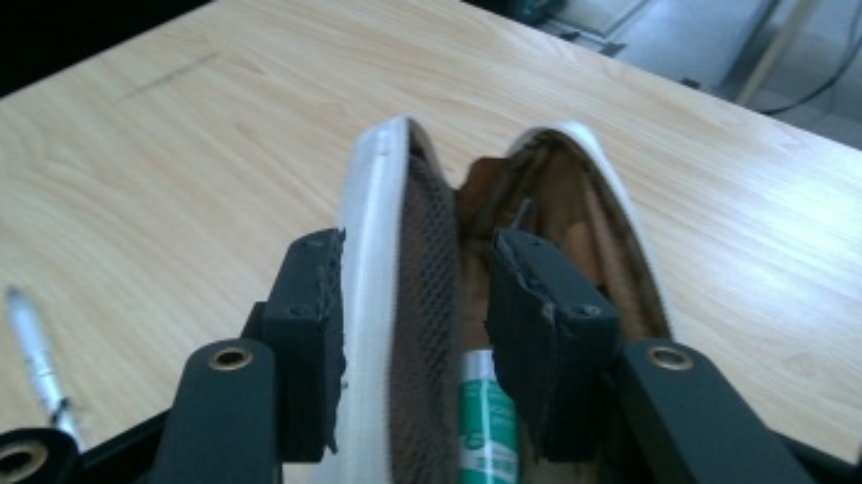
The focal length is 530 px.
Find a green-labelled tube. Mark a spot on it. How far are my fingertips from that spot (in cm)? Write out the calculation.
Where the fingertips would meet: at (415, 271), depth ≈ 11.2 cm
Green-labelled tube: at (488, 441), depth ≈ 20.1 cm
Forward = object depth - fingertip depth = 20.1 - 11.2 = 8.9 cm
Right of the fingertips ≈ 3.5 cm
Down from the fingertips ≈ 7.0 cm
Distance = √(forward² + right² + down²) = √(8.9² + 3.5² + 7.0²) = 11.9 cm
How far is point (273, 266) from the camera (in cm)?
28.9
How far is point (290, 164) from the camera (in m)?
0.343
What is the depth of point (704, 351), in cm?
25.2
